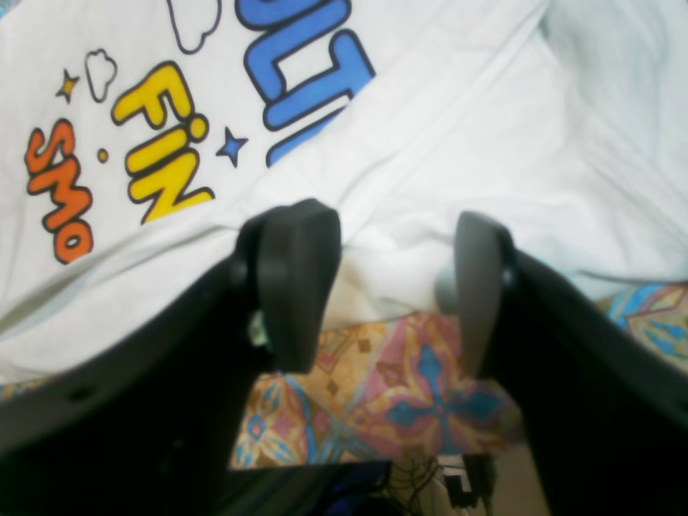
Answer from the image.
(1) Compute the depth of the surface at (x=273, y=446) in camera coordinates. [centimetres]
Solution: 25.1 cm
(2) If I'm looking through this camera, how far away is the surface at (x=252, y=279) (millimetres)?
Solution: 88 mm
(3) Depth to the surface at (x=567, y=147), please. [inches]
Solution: 6.7 in
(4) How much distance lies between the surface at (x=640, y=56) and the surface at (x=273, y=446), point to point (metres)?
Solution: 0.283 m
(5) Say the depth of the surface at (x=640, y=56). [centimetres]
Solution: 15.6 cm
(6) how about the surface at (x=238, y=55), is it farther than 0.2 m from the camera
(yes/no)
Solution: yes
